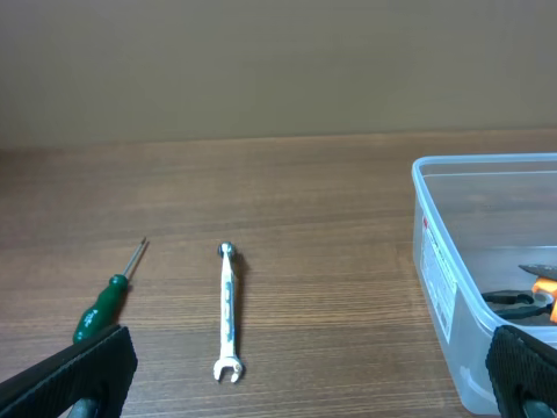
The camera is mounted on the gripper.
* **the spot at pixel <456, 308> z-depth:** 0.22 m
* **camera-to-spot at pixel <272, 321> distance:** 0.31 m
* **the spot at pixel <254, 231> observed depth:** 0.41 m
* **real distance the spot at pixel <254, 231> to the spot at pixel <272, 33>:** 0.30 m
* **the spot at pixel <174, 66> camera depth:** 0.57 m
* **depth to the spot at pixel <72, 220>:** 0.46 m
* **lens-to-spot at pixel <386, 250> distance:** 0.37 m
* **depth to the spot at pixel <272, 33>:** 0.54 m
